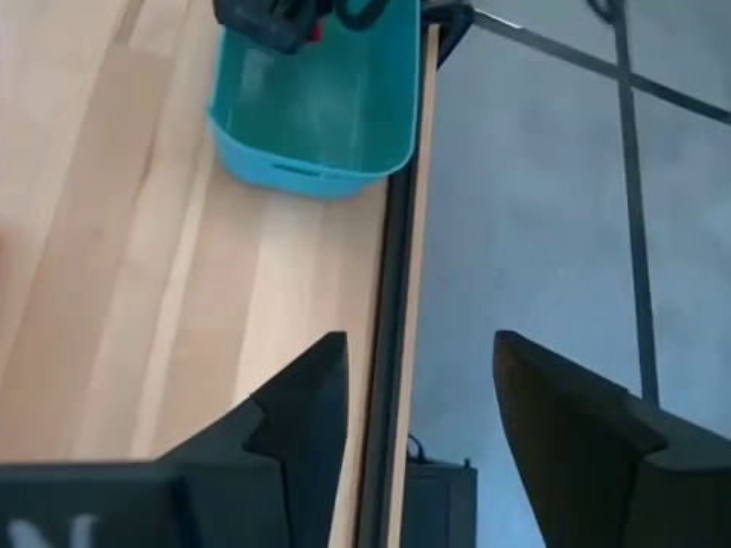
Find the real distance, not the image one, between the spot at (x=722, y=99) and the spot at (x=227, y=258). 257.2 cm.
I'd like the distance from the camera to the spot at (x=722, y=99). 213.7 cm.
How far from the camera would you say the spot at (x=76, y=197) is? 35.3 cm.
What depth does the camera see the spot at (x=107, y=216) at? 35.7 cm.
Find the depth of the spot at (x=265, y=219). 39.6 cm.
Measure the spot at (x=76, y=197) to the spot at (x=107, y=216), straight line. 2.5 cm.
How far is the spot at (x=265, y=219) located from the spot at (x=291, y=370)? 32.6 cm.
